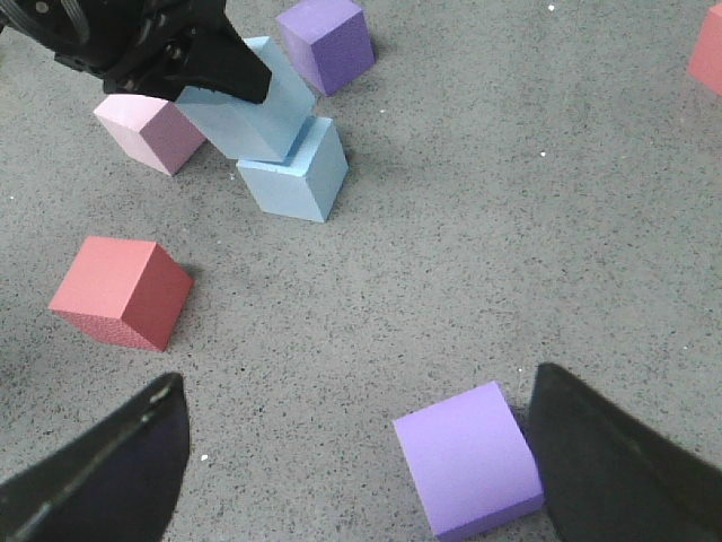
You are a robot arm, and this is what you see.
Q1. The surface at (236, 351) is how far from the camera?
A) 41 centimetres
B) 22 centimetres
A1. A)

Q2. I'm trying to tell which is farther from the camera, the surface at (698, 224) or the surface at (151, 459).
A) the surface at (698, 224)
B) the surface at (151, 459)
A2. A)

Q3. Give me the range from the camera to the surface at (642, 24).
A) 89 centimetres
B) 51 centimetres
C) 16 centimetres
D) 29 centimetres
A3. B)

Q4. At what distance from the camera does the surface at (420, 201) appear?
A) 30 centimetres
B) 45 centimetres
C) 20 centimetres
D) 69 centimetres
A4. B)

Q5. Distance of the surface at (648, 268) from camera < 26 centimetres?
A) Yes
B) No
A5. B)

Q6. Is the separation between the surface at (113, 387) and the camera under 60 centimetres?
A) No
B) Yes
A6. B)

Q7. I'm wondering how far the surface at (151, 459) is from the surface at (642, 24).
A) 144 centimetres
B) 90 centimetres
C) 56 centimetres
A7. C)

